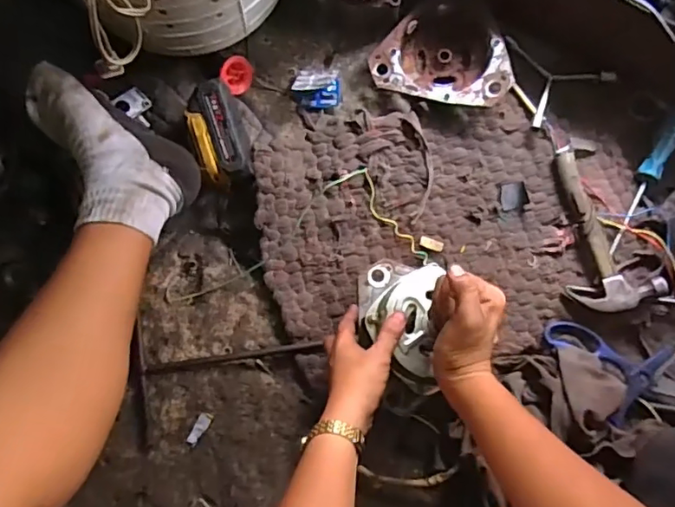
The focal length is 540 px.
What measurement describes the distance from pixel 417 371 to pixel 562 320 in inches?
8.76

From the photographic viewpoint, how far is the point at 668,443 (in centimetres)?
44.8

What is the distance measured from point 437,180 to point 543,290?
7.36 inches

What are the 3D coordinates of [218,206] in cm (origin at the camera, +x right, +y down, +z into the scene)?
(-14.4, -5.7, 65.9)

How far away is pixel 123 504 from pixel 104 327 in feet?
0.978

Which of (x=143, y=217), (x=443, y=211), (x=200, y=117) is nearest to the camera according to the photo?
(x=143, y=217)

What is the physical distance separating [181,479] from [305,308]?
255 millimetres

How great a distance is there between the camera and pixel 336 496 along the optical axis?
0.418m

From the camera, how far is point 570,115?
71.1cm

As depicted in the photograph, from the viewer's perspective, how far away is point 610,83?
2.264ft

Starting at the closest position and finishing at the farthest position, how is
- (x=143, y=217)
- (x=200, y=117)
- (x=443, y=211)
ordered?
(x=143, y=217), (x=200, y=117), (x=443, y=211)

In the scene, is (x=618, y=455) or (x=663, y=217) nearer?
(x=618, y=455)

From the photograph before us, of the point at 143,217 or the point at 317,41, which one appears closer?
the point at 143,217

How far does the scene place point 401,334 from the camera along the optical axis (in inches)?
21.21

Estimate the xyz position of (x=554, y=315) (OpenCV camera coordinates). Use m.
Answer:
(0.263, 0.074, 0.650)

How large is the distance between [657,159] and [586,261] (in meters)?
0.151

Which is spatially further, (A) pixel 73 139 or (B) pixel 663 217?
(B) pixel 663 217

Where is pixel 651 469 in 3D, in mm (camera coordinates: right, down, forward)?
(266, 183, 455)

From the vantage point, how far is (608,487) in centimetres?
35.4

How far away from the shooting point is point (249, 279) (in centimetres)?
67.6

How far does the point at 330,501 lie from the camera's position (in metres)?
0.411

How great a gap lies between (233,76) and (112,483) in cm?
51.5

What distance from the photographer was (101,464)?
658 millimetres
